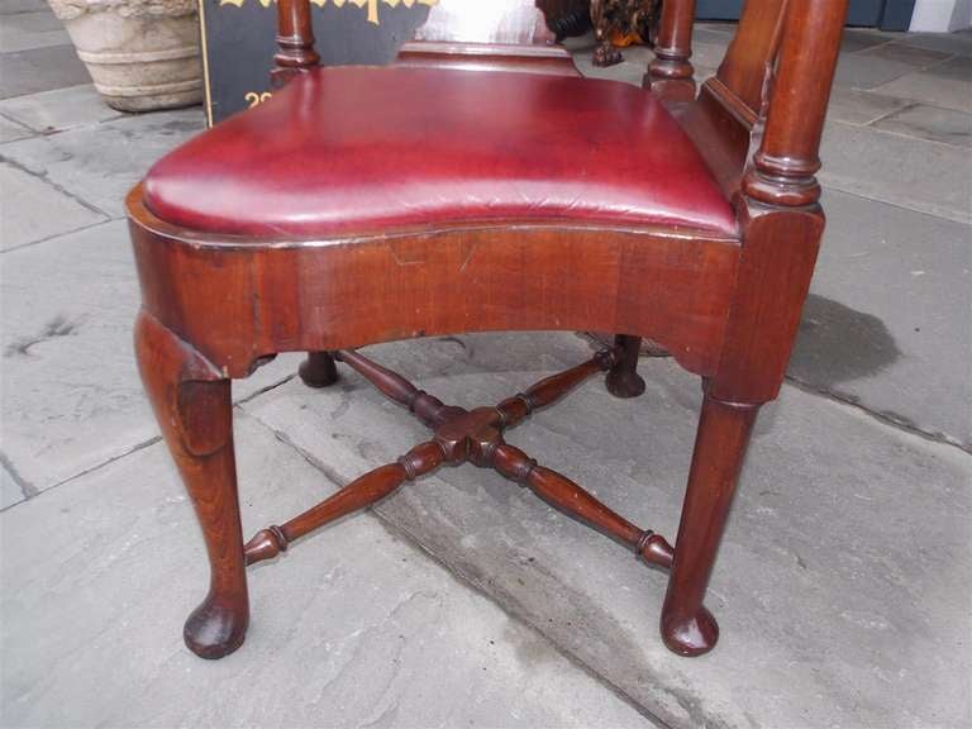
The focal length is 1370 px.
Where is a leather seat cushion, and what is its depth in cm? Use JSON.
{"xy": [438, 158], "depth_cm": 110.0}
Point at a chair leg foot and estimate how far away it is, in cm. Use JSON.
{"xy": [201, 475], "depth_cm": 120.2}
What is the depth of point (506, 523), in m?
1.513
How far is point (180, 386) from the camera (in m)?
1.140
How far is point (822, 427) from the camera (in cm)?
172.7
